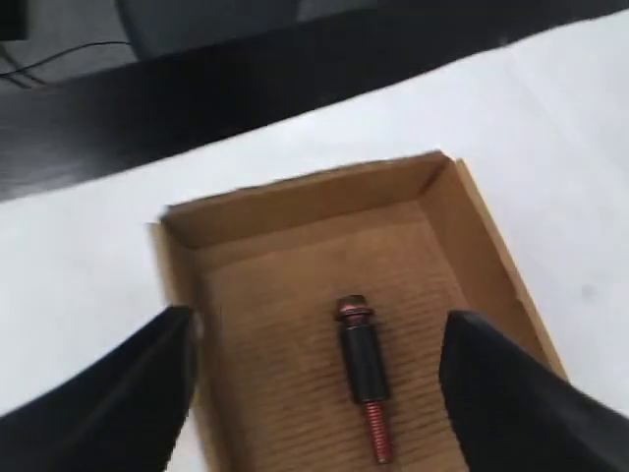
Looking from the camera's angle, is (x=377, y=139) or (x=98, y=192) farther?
(x=377, y=139)

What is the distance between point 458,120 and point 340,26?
0.10 meters

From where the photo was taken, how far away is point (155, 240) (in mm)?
213

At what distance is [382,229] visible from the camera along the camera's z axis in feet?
0.88

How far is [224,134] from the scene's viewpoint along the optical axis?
283 mm

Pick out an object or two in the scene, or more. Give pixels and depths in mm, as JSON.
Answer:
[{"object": "box", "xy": [296, 202], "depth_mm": 242}, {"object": "black sleeve", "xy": [361, 359], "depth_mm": 228}]

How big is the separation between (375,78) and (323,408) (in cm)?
20.1

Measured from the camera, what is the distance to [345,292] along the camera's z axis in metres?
0.25

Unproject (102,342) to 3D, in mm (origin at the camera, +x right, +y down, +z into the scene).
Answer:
(-100, 60, 230)

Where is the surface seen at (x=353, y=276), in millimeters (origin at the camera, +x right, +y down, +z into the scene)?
(20, 33, 257)

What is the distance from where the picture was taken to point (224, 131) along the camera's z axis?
0.28 metres

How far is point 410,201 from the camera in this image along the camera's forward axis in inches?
10.91

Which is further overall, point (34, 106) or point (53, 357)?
point (34, 106)

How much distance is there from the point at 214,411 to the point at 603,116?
11.90 inches

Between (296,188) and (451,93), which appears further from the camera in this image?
(451,93)

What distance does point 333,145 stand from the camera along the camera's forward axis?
0.29 m

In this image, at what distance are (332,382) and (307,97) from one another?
0.548ft

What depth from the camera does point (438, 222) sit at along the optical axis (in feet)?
0.87
